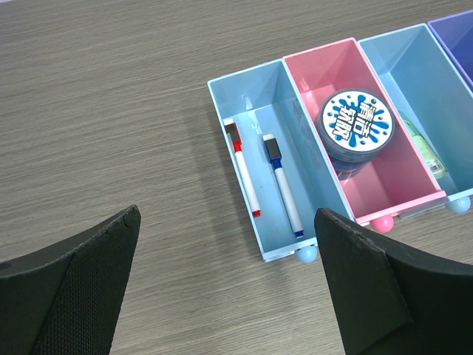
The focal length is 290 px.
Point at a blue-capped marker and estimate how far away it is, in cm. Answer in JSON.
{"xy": [282, 184], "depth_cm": 29.4}
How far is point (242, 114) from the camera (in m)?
0.331
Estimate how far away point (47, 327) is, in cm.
7.3
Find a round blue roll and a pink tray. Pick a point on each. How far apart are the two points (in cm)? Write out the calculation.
Round blue roll: at (356, 128), depth ≈ 24.4 cm
Pink tray: at (403, 188), depth ≈ 26.8 cm
Offset in the image plane ≈ 7.5 cm
Depth offset = 26.8 - 24.4 = 2.4 cm
Total distance = √(offset in the image plane² + depth offset²) = √(7.5² + 2.4²) = 7.9 cm
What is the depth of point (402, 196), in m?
0.272
